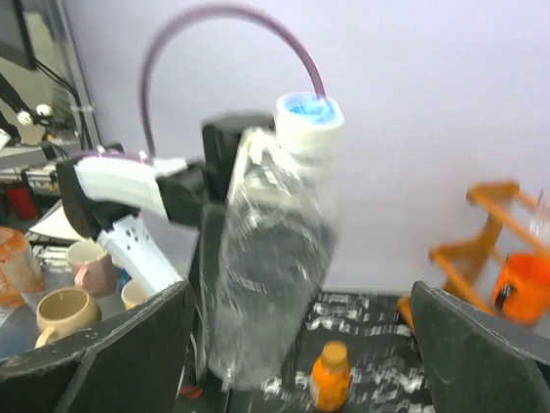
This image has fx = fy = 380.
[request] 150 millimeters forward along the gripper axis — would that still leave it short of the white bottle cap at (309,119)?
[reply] no
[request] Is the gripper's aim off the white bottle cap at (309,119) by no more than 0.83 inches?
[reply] no
